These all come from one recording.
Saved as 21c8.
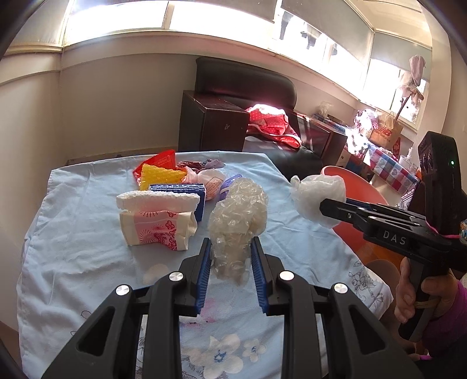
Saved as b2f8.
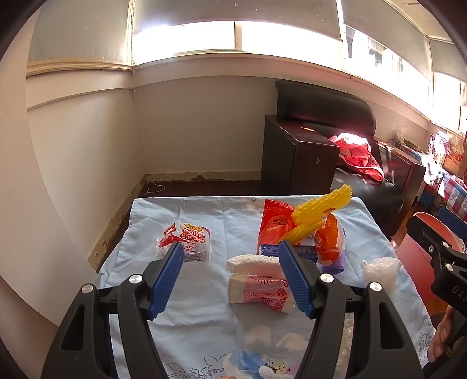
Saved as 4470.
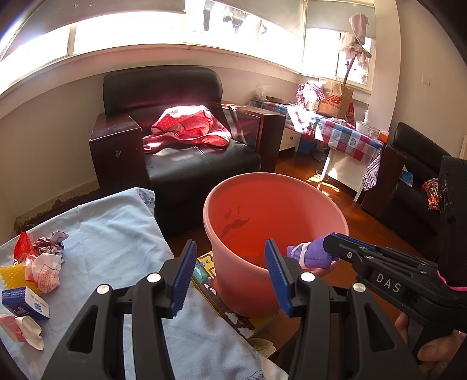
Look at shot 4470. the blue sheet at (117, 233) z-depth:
9.3 inches
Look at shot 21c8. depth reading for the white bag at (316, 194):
6.9 inches
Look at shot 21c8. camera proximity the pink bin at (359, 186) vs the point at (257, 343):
the point at (257, 343)
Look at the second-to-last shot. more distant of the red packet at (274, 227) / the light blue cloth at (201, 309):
the red packet
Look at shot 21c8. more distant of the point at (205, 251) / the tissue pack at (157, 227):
the tissue pack at (157, 227)
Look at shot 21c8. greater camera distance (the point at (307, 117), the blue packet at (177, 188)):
the point at (307, 117)
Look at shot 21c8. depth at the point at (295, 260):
9.0 inches
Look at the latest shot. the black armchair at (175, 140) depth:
32.5 inches
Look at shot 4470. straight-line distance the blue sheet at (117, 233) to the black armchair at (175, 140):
27.0 inches
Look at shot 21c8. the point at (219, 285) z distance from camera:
7.4 inches
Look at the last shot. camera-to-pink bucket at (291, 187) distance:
13.3 inches
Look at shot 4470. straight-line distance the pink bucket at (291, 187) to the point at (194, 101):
38.6 inches
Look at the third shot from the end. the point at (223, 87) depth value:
39.4 inches
